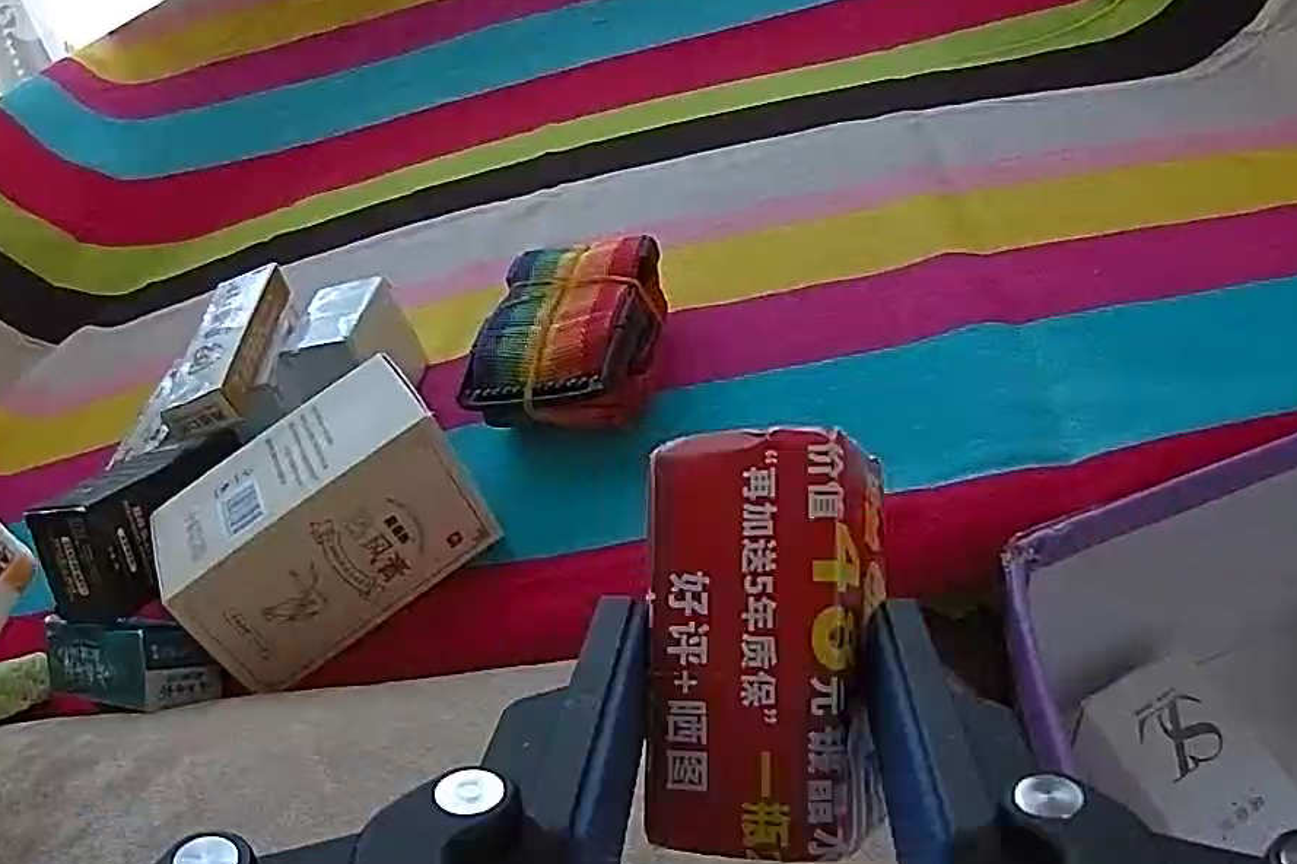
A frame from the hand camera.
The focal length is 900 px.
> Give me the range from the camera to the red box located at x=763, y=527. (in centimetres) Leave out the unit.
10.0
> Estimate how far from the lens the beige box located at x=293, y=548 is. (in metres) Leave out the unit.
0.224
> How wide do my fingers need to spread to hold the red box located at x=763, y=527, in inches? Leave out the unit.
0.9
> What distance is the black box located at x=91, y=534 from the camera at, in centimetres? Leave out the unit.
21.7
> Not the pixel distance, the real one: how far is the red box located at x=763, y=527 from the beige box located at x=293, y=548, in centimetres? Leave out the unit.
18.1
